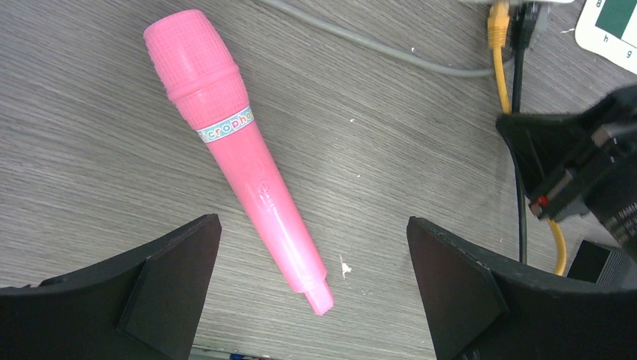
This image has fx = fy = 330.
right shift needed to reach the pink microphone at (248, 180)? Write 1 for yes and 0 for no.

0

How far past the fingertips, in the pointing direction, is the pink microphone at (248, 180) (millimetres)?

52

